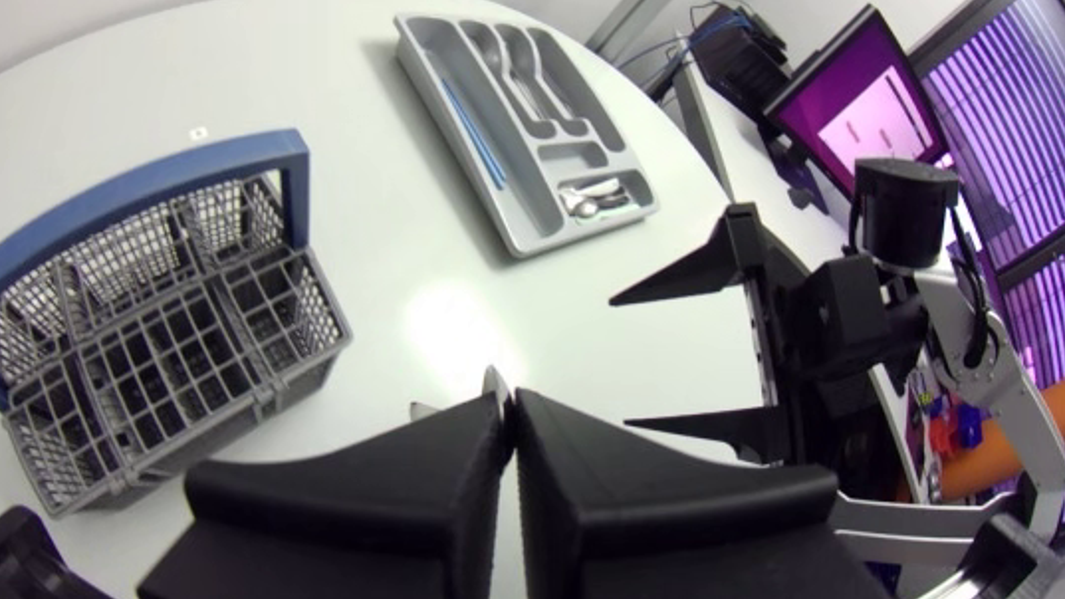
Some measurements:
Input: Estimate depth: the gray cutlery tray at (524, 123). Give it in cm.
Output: 58.0
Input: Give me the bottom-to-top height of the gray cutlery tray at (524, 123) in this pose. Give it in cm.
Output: 5.7
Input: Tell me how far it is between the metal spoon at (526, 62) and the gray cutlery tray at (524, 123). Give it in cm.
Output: 12.9
